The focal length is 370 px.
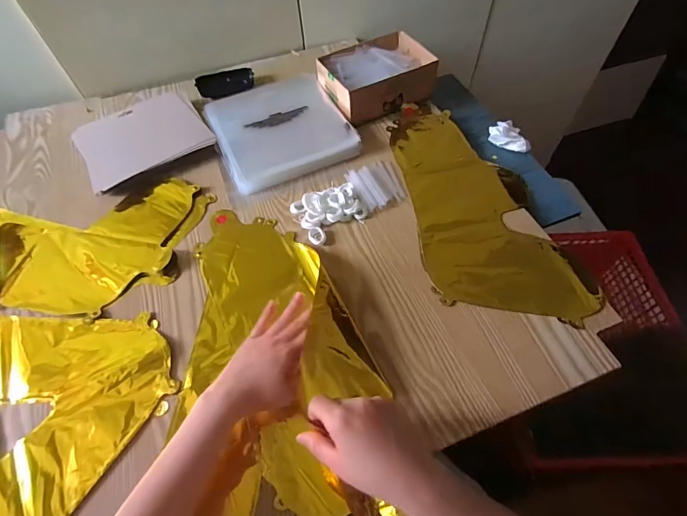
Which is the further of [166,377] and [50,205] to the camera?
[50,205]

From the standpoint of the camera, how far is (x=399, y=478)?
30.3cm

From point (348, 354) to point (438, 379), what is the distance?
109 mm

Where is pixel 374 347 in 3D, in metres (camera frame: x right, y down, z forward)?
(0.038, 0.108, 0.453)

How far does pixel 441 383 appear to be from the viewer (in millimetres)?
429

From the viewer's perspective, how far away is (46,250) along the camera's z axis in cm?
55.5

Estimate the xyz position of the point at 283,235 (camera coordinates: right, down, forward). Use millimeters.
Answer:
(-89, -33, 550)

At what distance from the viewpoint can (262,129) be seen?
0.66 metres

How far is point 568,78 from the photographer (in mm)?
1303

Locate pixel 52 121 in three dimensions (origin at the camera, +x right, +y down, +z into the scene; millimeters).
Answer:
(-548, -257, 706)

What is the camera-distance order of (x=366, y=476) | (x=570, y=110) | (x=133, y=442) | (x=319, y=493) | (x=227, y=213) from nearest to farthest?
(x=366, y=476) < (x=319, y=493) < (x=133, y=442) < (x=227, y=213) < (x=570, y=110)

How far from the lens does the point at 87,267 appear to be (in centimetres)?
52.9

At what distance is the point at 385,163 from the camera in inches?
24.55

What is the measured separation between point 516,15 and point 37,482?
1654 mm

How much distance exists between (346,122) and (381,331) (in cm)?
37.2

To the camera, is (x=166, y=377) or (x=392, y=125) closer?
(x=166, y=377)

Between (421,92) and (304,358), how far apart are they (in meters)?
0.54

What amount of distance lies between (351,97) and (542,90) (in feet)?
3.53

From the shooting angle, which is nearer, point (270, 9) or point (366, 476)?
point (366, 476)

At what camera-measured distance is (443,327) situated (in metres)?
0.47

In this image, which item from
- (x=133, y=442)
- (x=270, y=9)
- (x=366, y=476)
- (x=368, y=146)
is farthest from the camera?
(x=270, y=9)

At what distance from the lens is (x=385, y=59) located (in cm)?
67.9

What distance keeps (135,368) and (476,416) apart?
398mm
